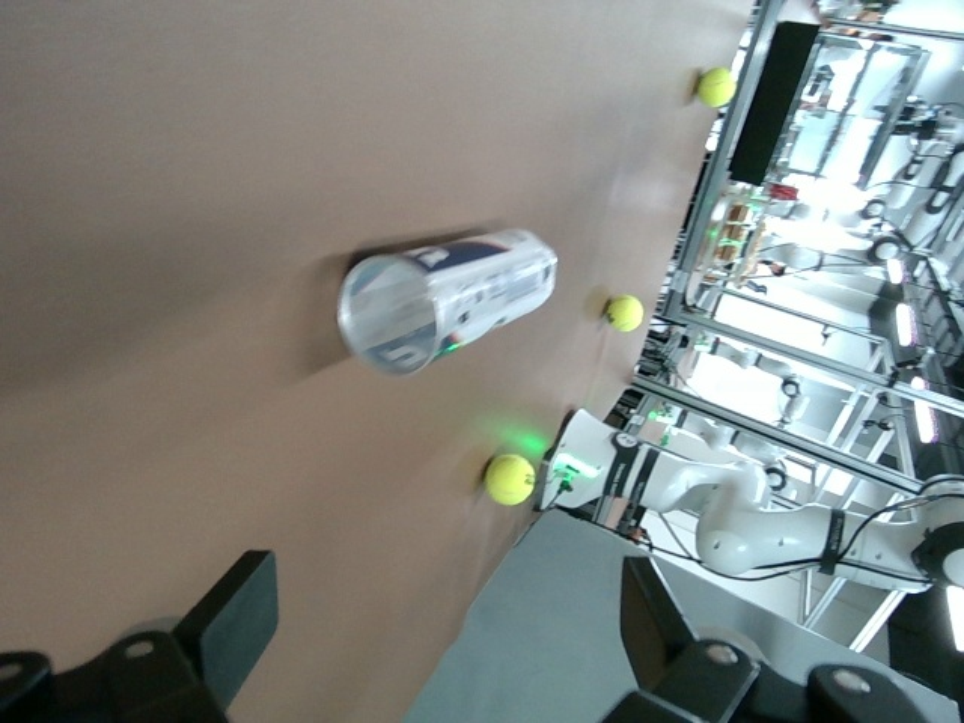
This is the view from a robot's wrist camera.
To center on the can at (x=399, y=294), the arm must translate left.
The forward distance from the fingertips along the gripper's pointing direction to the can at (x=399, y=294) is eight inches.
